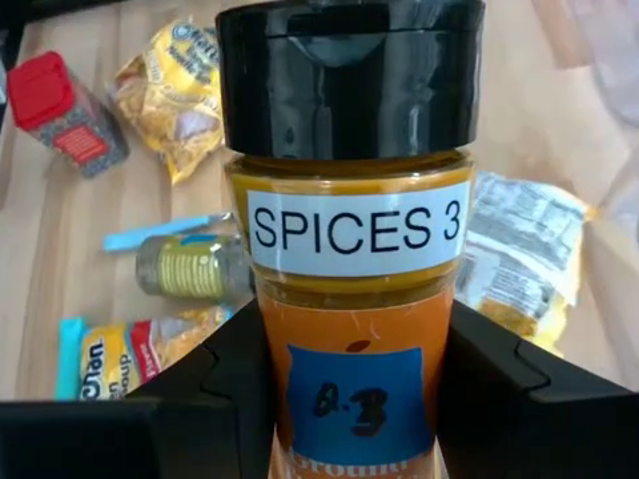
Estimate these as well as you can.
Operator: Tell me which of pixel (x=614, y=317) and pixel (x=378, y=305) sits nearer to the lens. Reply in plain English.
Robot: Going with pixel (x=378, y=305).
Operator: Between pixel (x=491, y=449) and pixel (x=140, y=433), which is at greater depth? Reply in plain English.
Robot: I think pixel (x=491, y=449).
Operator: Between pixel (x=613, y=190) and pixel (x=252, y=342), which is nearer the lens? Reply in plain English.
Robot: The closer one is pixel (x=252, y=342).
Operator: Say the depth of pixel (x=462, y=172). (Unit: inches) Reply in plain English.
Robot: 2.5 in or so.
Operator: For the log: distance between pixel (x=614, y=317) and pixel (x=252, y=342) in inches? Reply in plain English.
Robot: Roughly 11.1 in in a straight line.
